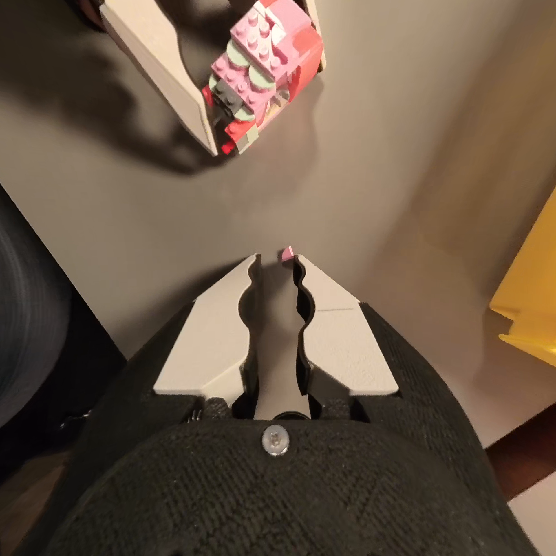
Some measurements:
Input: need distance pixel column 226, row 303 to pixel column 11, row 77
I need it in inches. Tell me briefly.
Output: 9.2 inches or so.
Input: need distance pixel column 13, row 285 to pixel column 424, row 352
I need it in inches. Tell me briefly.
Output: 13.2 inches or so.
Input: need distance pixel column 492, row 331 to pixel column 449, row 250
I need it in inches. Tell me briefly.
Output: 2.3 inches or so.
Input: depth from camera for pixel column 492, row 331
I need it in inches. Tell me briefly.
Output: 5.9 inches.
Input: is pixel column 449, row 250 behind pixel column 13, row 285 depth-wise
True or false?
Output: False.
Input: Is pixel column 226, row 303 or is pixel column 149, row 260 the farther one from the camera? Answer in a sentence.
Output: My answer is pixel column 149, row 260.
